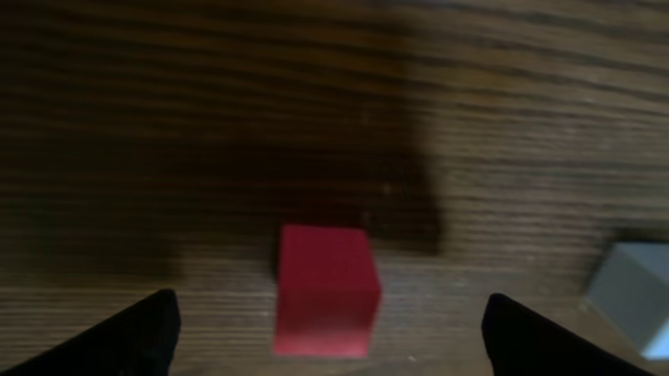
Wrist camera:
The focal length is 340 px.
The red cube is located 1.7 cm from the end effector's fingertips.
